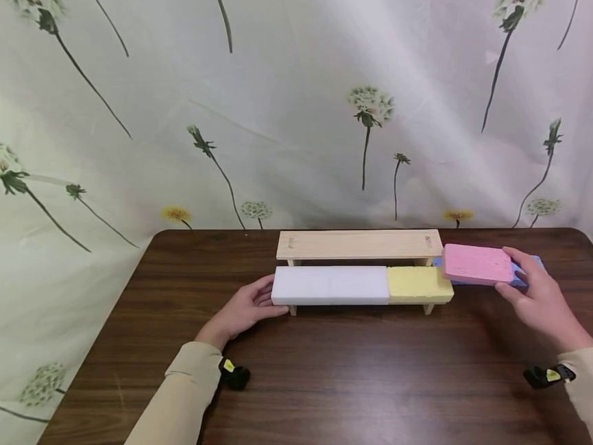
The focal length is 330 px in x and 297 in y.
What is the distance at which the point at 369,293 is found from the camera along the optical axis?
0.547 m

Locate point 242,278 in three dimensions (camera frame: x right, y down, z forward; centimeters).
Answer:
(-10.9, 12.8, 68.8)

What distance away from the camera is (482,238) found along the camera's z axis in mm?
742

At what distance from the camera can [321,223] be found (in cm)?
75.8

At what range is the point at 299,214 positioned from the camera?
73.8 cm

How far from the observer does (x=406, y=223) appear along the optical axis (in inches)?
28.64

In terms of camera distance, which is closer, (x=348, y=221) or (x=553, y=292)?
(x=553, y=292)

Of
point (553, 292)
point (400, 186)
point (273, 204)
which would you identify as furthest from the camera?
point (273, 204)

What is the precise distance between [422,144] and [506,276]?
26.8 cm

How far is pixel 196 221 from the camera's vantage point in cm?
78.6

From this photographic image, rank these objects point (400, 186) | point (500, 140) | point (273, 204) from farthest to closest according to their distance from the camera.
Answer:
point (273, 204)
point (400, 186)
point (500, 140)

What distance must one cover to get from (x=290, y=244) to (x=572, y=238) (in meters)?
0.642

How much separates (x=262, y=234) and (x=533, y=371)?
1.887 ft

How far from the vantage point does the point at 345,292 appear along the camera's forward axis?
1.829 ft

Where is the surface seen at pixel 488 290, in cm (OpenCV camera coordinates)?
(37.6, 14.8, 60.7)

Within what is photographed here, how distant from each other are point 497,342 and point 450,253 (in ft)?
0.643

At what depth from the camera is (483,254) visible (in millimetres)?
511

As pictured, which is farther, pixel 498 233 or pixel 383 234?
pixel 498 233

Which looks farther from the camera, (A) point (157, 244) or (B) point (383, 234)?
(A) point (157, 244)

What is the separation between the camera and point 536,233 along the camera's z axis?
0.710 m

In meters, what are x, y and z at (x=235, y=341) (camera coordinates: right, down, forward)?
(-0.105, 0.231, 0.587)

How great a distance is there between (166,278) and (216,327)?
0.223 meters

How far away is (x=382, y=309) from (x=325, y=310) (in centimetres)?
10.7
